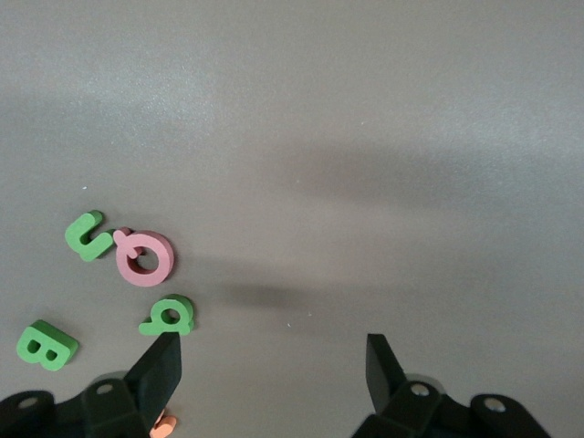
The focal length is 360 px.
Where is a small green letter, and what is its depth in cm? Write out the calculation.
Position in the image: (43, 344)
Edges: (22, 334), (70, 359)
Size in pixels = sqrt((70 - 22)**2 + (359 - 334)**2) = 54 px
True size ~ 3.3 cm
Distance from the camera = focal length * true size / size in pixels = 360 * 3.3 / 54 = 22.0 cm
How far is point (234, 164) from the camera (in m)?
0.200
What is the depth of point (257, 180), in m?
0.201
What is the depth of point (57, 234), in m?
0.211
